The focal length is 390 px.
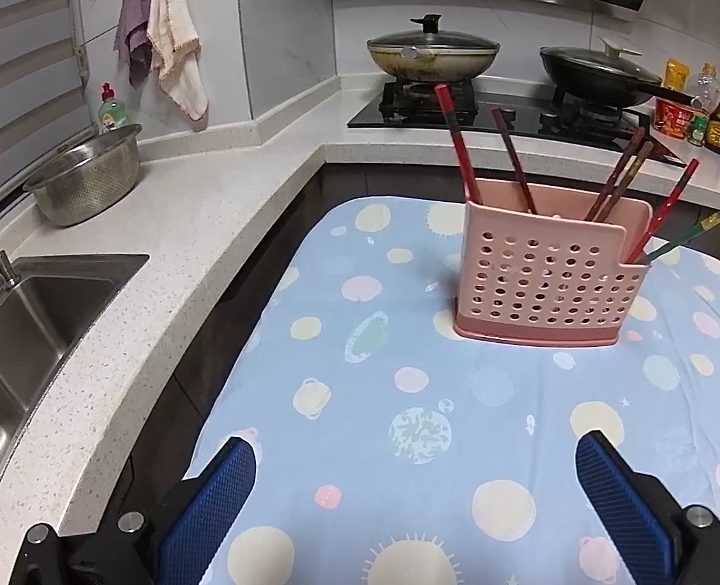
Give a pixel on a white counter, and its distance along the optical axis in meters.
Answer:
(157, 264), 0.431 meters

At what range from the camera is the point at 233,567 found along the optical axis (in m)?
0.222

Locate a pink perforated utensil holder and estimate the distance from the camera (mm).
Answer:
(549, 277), 314 mm

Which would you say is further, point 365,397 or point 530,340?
point 530,340

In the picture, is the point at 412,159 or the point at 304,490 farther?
the point at 412,159

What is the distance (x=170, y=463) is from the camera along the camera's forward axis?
1.114 feet

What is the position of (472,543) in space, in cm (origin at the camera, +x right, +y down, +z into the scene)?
(7.4, 17.6, 22.6)

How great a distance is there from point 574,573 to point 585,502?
60 mm

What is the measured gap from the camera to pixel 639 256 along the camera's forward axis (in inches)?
11.90

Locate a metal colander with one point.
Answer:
(87, 178)

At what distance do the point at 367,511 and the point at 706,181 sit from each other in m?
0.900

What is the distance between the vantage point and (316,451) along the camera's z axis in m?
0.294

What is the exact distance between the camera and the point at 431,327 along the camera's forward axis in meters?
0.392

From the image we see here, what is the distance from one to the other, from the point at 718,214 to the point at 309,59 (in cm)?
99.9

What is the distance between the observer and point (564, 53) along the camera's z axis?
0.715 meters

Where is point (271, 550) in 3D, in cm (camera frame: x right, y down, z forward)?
(-7.0, 18.1, 23.2)

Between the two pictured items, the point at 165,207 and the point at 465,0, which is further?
the point at 465,0

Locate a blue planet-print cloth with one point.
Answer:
[444,481]

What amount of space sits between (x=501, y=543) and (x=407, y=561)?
6.8cm

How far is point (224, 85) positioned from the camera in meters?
0.669

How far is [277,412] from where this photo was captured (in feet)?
1.069
